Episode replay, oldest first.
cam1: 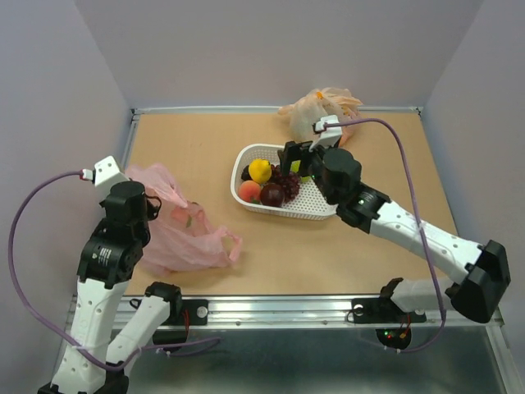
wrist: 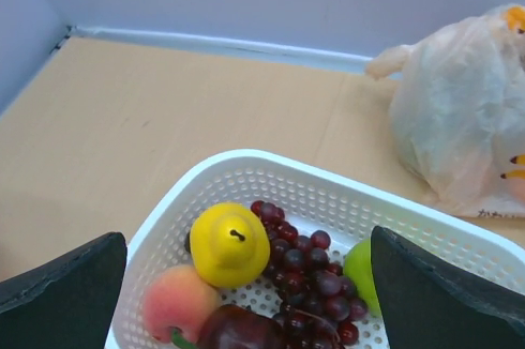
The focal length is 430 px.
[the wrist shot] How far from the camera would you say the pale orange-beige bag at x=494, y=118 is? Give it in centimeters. 37.4 cm
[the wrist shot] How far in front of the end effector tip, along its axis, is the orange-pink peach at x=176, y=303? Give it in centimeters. 7.3 cm
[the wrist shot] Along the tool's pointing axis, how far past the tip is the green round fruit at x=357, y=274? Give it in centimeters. 9.4 cm
